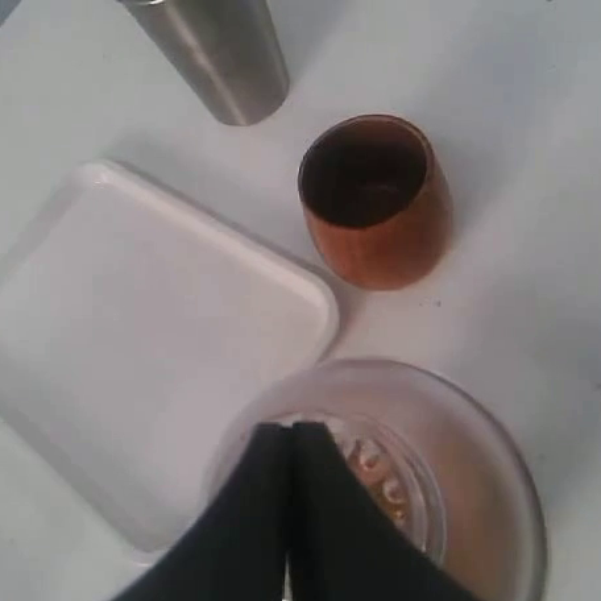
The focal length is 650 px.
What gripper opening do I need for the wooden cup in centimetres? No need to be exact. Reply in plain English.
6 cm or so.

